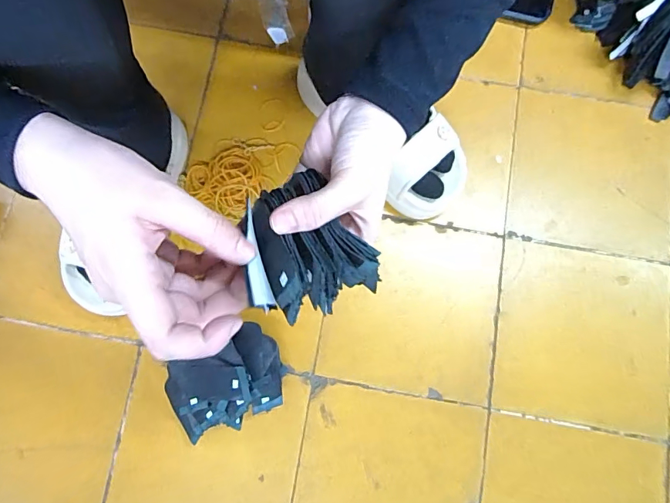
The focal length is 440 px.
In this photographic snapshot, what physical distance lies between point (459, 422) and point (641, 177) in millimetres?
375

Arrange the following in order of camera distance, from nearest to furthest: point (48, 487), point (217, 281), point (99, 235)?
point (99, 235) < point (217, 281) < point (48, 487)

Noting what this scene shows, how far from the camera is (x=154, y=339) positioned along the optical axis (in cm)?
19.9

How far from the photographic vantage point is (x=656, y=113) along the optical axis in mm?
595

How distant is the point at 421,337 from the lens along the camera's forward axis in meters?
0.524

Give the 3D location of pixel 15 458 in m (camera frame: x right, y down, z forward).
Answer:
(-0.349, 0.225, 0.460)

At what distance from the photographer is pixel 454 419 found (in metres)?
0.506

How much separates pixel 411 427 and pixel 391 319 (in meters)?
0.120

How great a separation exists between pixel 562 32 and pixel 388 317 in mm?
437

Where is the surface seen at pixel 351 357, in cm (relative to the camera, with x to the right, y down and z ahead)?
(1.7, 12.2, 51.4)

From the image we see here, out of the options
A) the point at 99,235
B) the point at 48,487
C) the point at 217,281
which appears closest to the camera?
the point at 99,235

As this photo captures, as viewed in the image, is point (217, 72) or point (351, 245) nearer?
point (351, 245)

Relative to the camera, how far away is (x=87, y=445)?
470 millimetres

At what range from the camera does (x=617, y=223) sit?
563 millimetres

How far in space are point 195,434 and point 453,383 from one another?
0.289 metres

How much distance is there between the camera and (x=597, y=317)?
0.541 meters

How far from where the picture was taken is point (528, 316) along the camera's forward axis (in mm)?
530

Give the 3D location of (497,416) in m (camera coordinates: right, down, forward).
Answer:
(0.179, 0.183, 0.509)

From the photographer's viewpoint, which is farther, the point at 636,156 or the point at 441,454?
the point at 636,156

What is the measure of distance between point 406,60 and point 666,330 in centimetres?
46.9

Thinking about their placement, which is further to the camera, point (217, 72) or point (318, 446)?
point (217, 72)

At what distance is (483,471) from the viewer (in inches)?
19.52

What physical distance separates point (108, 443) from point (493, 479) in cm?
42.2
